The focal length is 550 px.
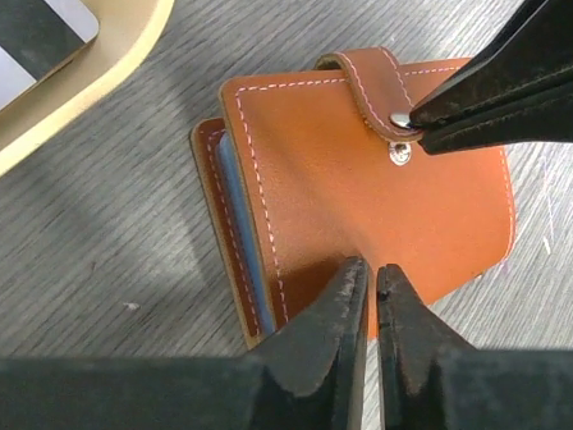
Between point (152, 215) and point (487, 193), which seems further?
point (487, 193)

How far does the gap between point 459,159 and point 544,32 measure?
0.076 meters

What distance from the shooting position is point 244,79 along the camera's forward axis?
0.132 metres

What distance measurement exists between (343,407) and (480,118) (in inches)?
3.08

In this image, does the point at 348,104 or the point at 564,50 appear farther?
the point at 348,104

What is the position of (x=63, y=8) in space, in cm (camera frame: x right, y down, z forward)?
(-4.4, -4.1, 11.7)

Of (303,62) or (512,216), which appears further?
(512,216)

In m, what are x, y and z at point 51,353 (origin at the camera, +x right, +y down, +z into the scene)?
(-0.050, 0.030, 0.129)

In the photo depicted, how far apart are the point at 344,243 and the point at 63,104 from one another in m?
0.080

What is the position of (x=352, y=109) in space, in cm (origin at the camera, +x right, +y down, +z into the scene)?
(1.8, -2.9, 14.9)

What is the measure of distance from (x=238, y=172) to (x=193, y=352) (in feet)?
0.154

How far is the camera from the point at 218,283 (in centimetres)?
14.8

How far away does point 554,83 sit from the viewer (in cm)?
10.3

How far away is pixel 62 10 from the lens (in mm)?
117

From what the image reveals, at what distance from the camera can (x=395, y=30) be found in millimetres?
189

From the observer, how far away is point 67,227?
0.129 m

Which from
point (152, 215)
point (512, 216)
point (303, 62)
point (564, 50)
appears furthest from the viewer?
point (512, 216)

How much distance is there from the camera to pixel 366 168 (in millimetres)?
150

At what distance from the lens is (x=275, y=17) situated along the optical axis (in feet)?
0.530

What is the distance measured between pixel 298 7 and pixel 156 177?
0.068 m

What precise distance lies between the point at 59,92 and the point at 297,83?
5.6 centimetres

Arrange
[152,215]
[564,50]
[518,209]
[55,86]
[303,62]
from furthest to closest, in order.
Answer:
[518,209]
[303,62]
[152,215]
[55,86]
[564,50]

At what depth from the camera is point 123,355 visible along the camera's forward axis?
134 millimetres
